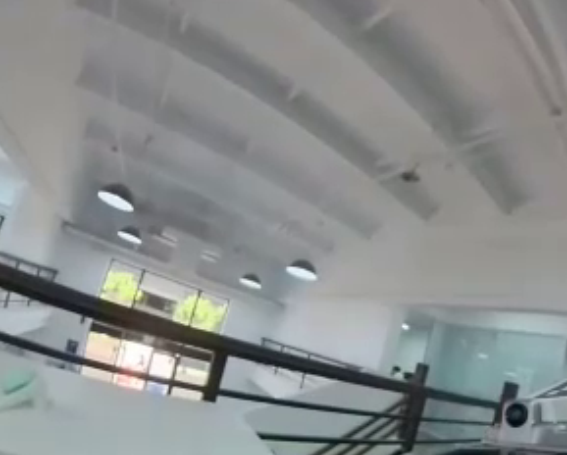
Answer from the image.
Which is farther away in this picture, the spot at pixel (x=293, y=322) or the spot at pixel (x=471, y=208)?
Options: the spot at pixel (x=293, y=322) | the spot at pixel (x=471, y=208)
the spot at pixel (x=293, y=322)
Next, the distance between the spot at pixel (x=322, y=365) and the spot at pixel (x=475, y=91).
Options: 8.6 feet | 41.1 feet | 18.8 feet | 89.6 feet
8.6 feet
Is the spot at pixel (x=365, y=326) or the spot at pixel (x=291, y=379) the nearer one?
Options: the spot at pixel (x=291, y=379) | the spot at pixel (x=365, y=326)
the spot at pixel (x=365, y=326)
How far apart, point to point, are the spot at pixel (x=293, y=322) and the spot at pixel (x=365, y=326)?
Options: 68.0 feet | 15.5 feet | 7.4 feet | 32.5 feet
7.4 feet
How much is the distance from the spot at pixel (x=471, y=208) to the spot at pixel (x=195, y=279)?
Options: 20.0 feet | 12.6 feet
20.0 feet
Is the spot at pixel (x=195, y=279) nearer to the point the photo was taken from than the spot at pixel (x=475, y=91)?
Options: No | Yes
No
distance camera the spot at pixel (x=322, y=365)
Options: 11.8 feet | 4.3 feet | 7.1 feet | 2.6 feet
4.3 feet
